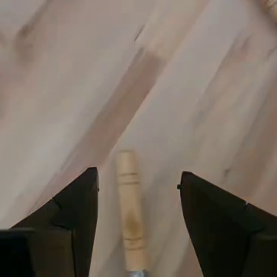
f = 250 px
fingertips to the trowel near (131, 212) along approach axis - 6.8 centimeters
